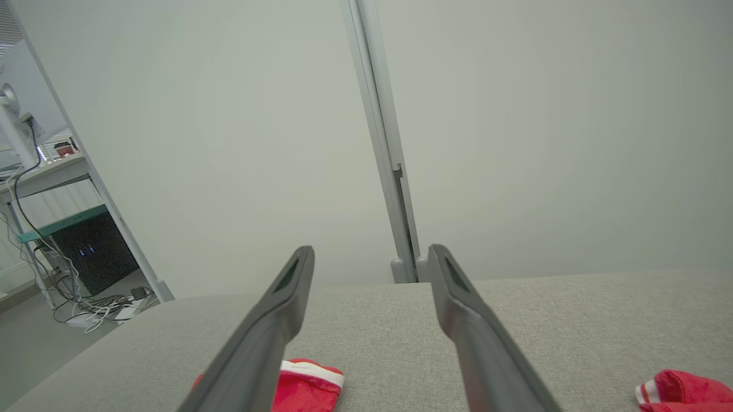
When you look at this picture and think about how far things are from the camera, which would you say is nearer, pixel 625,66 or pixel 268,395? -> Pixel 268,395
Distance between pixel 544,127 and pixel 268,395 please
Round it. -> 69 centimetres
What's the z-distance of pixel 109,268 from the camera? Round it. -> 174 centimetres
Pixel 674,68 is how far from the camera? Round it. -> 48 centimetres
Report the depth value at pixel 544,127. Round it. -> 58 centimetres
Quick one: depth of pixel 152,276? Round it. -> 107 centimetres
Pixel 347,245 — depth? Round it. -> 82 centimetres
